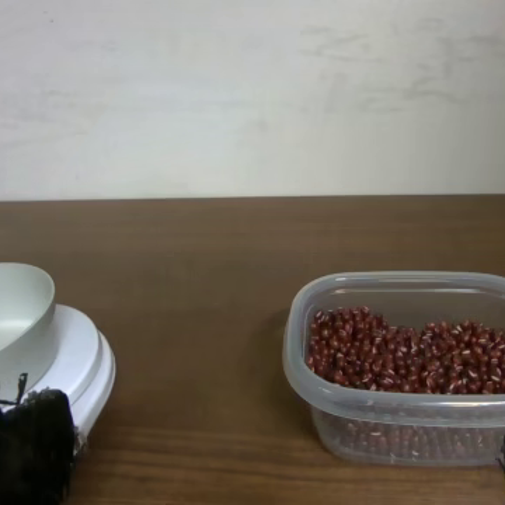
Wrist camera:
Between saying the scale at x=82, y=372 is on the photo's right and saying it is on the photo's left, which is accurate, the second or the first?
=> The second.
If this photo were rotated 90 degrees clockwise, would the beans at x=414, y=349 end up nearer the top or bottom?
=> Bottom.
